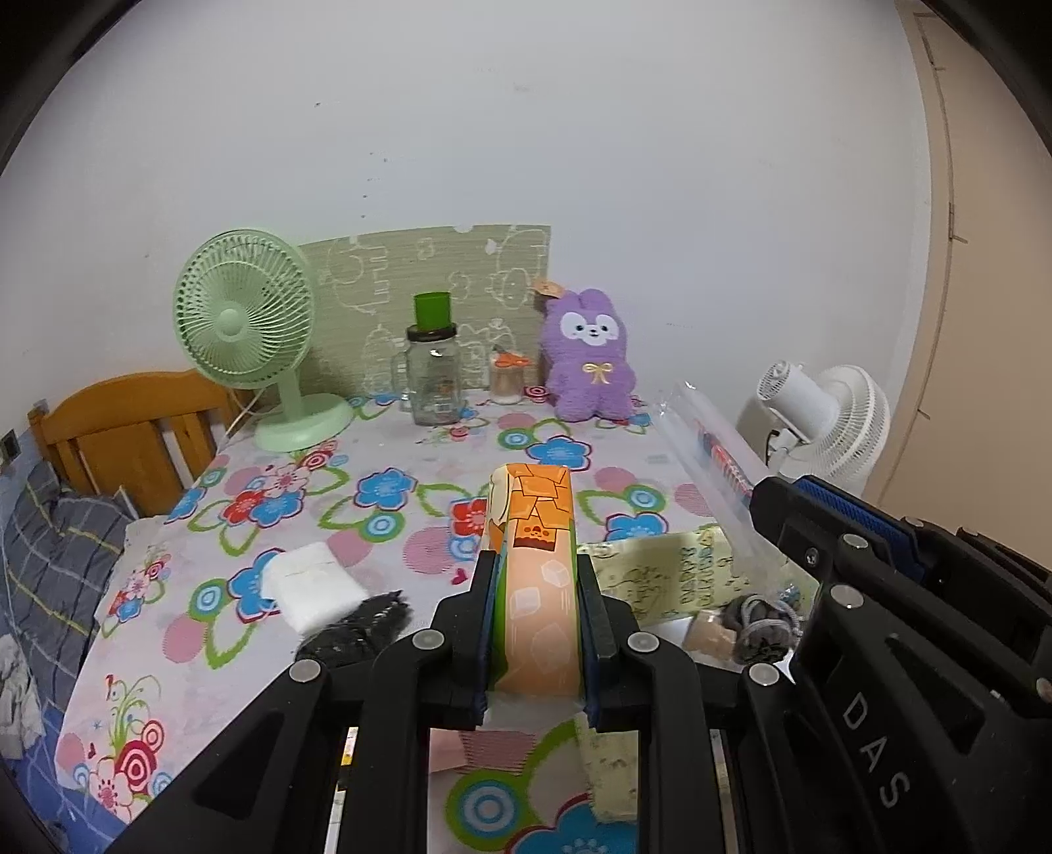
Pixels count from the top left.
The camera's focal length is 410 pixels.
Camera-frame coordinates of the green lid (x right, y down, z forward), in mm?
-131, -205, 508

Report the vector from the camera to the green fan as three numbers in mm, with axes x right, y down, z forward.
-342, -181, 367

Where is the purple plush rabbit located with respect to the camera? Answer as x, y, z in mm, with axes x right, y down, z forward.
79, -190, 588

